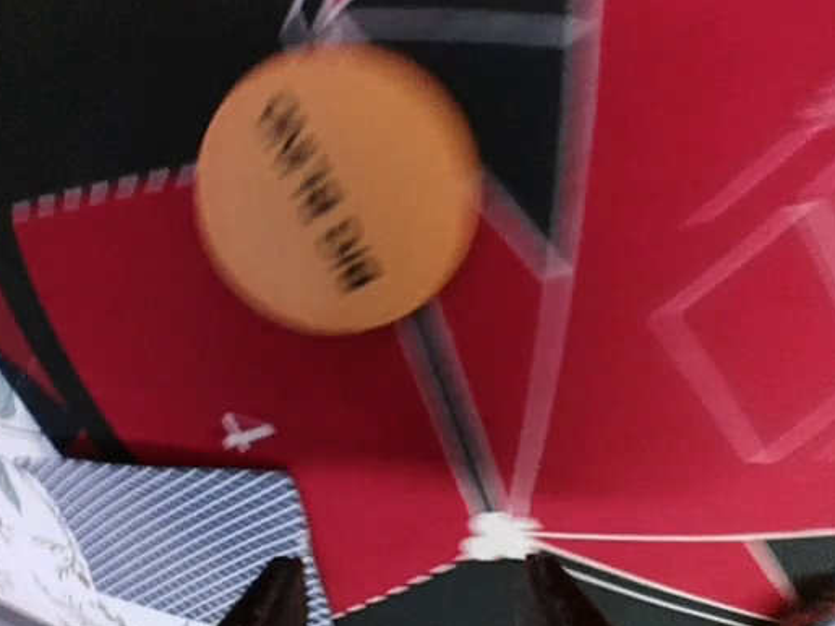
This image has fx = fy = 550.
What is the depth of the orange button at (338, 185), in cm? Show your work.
Real size ≈ 5.0 cm
Endpoints: (338, 44), (338, 334)
Size in pixels = 334 - 44 = 290 px
Distance = focal length × real size / size in pixels = 550 × 5.0 / 290 = 9.5 cm
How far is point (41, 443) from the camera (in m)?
0.13
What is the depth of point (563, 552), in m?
0.11
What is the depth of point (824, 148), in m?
0.08
